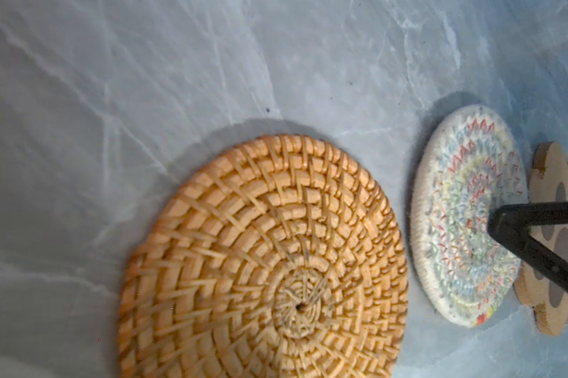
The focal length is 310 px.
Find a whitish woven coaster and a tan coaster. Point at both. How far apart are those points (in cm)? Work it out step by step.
Whitish woven coaster: at (469, 175), depth ≈ 15.2 cm
Tan coaster: at (264, 292), depth ≈ 9.4 cm
Offset across the image ≈ 10.6 cm
Depth offset = 15.2 - 9.4 = 5.8 cm
Total distance = √(offset across the image² + depth offset²) = √(10.6² + 5.8²) = 12.1 cm
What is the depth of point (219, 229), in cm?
8.6
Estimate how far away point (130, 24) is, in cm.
7.8
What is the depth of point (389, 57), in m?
0.13
